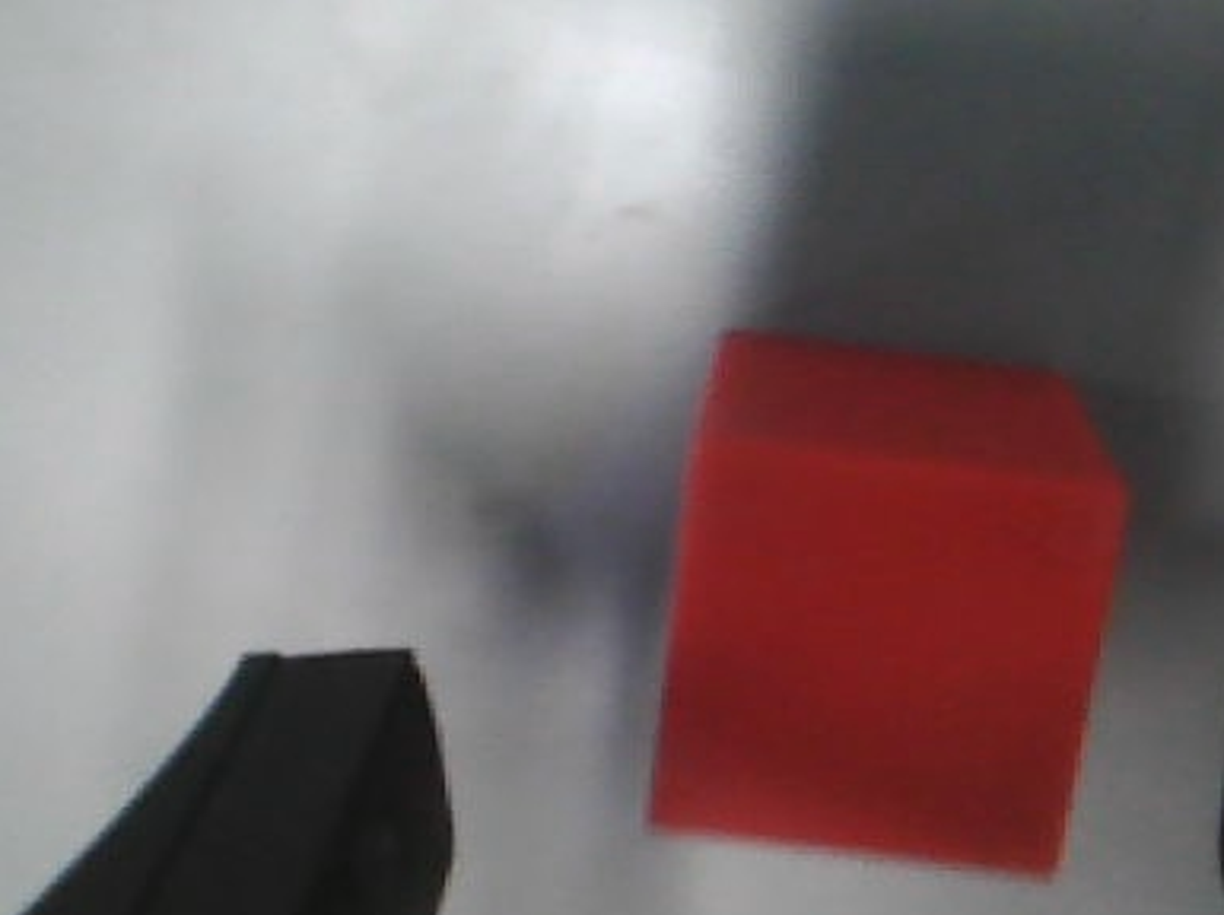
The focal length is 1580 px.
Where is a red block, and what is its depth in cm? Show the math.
Pixel: (904, 522)
Opposite edges: (678, 576), (1101, 630)
Size in the image = sqrt((1101 - 678)^2 + (630 - 576)^2) = 426 px
Real size: about 3.3 cm
Depth = focal length * real size / size in the image = 1580 * 3.3 / 426 = 12.2 cm
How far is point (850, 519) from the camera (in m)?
0.121
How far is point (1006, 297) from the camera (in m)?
0.155
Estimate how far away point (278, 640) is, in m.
0.168
